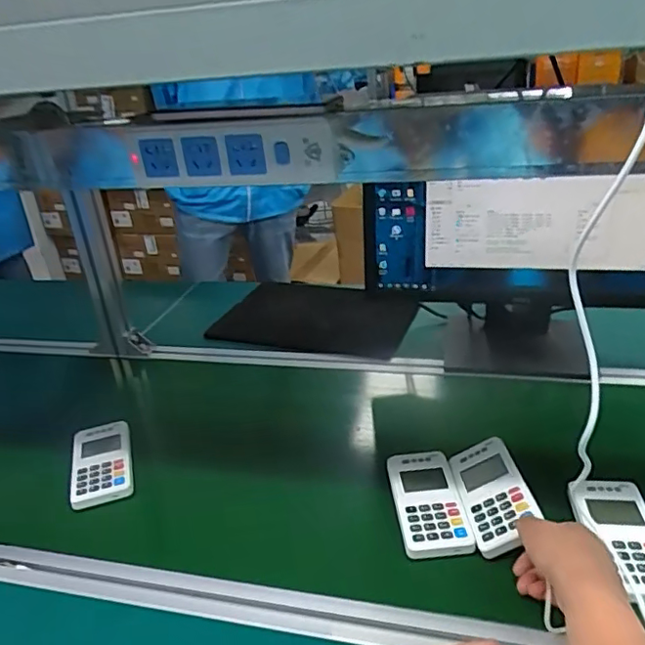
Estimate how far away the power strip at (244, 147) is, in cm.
48.9
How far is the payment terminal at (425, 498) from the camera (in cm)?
61.9
